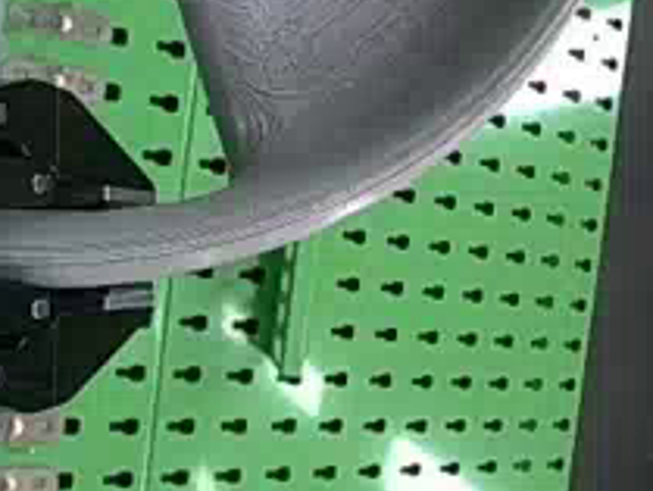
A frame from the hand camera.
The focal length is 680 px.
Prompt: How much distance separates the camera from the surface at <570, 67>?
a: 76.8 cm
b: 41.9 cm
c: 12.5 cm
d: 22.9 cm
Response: a: 76.8 cm

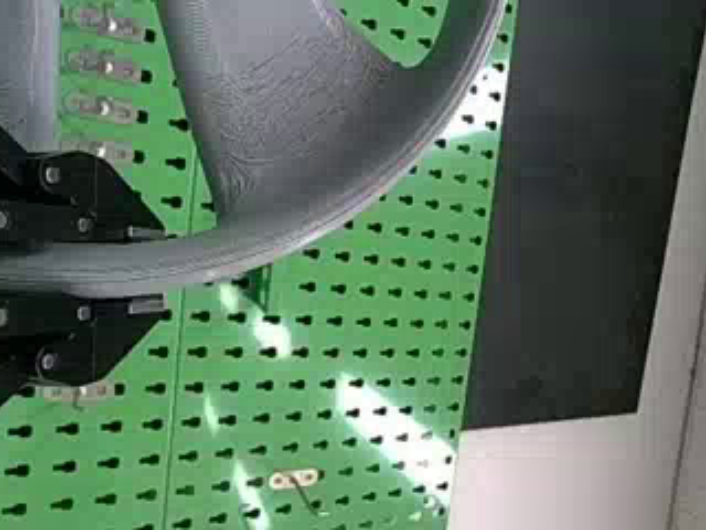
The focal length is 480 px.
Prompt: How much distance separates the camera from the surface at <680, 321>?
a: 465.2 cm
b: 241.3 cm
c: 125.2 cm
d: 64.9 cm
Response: c: 125.2 cm

